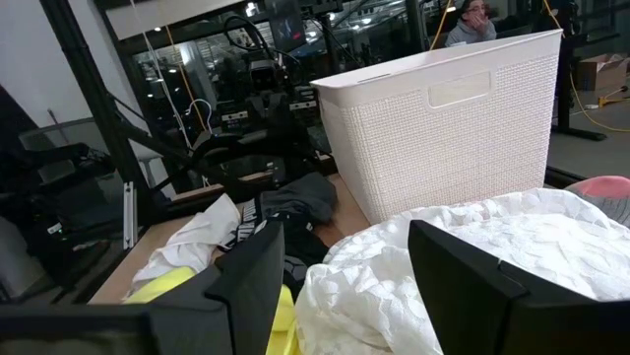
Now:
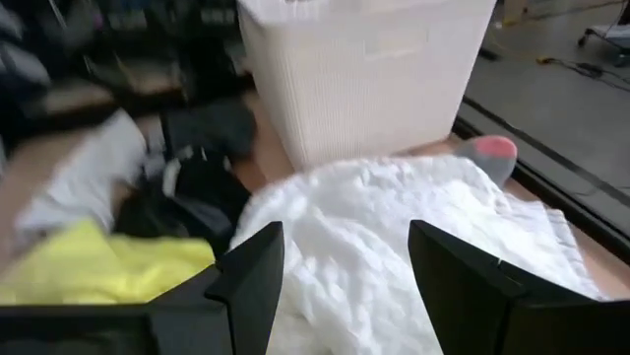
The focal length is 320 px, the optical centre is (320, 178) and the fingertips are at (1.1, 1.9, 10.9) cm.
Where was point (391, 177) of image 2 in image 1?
[474, 213]
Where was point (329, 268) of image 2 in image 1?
[407, 285]
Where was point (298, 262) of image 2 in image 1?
[374, 284]
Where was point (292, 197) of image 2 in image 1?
[370, 241]
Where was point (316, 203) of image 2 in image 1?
[394, 245]
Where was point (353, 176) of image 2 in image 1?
[433, 217]
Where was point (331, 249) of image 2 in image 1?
[408, 270]
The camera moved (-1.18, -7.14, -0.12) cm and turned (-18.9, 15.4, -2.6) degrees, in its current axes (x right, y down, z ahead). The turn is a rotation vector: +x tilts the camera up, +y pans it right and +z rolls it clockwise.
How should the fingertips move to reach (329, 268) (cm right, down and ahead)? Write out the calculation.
In image 1: (407, 285)
Lens distortion: small
With the camera's turn undone = (407, 285) rotated by (18.9, -15.4, 2.6) degrees = (314, 175)
Disparity in y = 175 − 268 = -93 px
Pixels from centre = 175 − 178 = -3 px
Depth = (focal length × move down − pixels from centre × move ahead) ÷ disparity = (320 × (-7.14) − (-3) × (-0.12)) ÷ (-93) = (-2284.8 − 0.36) ÷ (-93) = -2285.16 ÷ (-93) = 24.6 cm
Right of the camera = (x − centre x) × depth ÷ focal length = (329 − 320) × 24.6 ÷ 320 = 0.7 cm
Down from the camera = (y − centre y) × depth ÷ focal length = (268 − 178) × 24.6 ÷ 320 = 6.9 cm
From the fingertips = (right, down, depth) − fingertips = (0.7, 6.9, 24.6) − (1.1, 1.9, 10.9) = (-0.4, 5.0, 13.7) cm
Would the fingertips close on that exact spot? no
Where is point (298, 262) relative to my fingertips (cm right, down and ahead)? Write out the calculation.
In image 1: (374, 284)
Lens distortion: small
With the camera's turn undone = (374, 284) rotated by (18.9, -15.4, 2.6) degrees = (284, 174)
Disparity in y = 174 − 262 = -88 px
Pixels from centre = 174 − 178 = -4 px
Depth = (focal length × move down − pixels from centre × move ahead) ÷ disparity = (320 × (-7.14) − (-4) × (-0.12)) ÷ (-88) = (-2284.8 − 0.48) ÷ (-88) = -2285.28 ÷ (-88) = 26.0 cm
Right of the camera = (x − centre x) × depth ÷ focal length = (298 − 320) × 26.0 ÷ 320 = -1.8 cm
Down from the camera = (y − centre y) × depth ÷ focal length = (262 − 178) × 26.0 ÷ 320 = 6.8 cm
From the fingertips = (right, down, depth) − fingertips = (-1.8, 6.8, 26.0) − (1.1, 1.9, 10.9) = (-2.9, 4.9, 15.1) cm
Would the fingertips close on that exact spot? no
